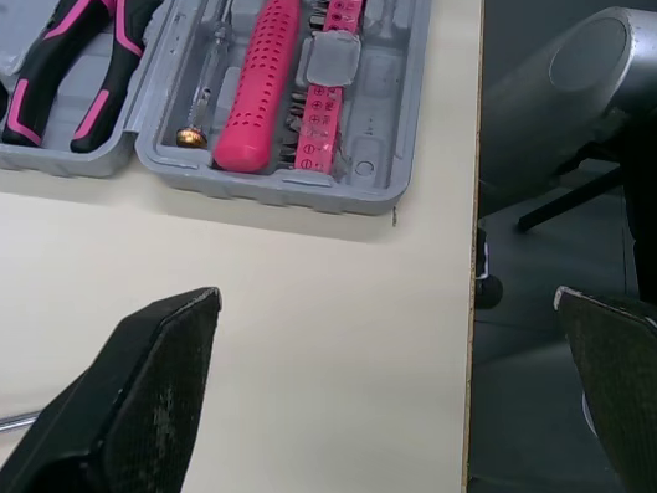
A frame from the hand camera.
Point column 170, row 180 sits 22 centimeters from the camera.
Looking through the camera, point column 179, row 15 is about 24 centimeters away.
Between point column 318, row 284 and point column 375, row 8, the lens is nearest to point column 318, row 284.
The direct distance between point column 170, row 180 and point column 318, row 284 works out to 8 centimeters.
